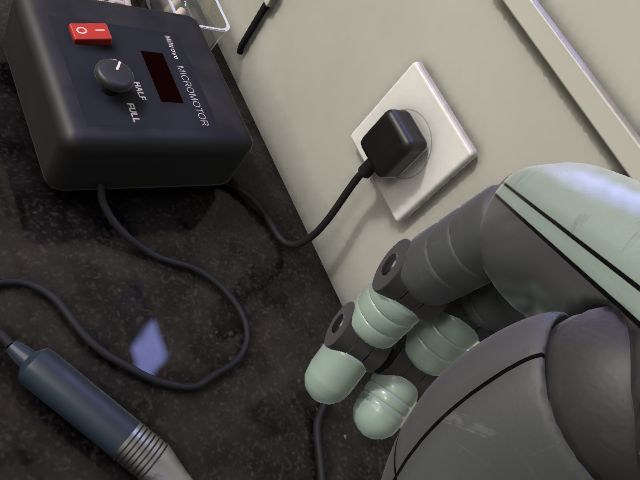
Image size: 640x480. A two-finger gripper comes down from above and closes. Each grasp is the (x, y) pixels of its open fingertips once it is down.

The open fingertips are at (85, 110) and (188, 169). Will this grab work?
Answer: No

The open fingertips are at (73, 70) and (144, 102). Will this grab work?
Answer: Yes

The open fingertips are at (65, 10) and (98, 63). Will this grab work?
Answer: Yes

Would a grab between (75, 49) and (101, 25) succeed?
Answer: No

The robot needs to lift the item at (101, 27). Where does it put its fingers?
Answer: [[81, 17], [95, 56]]

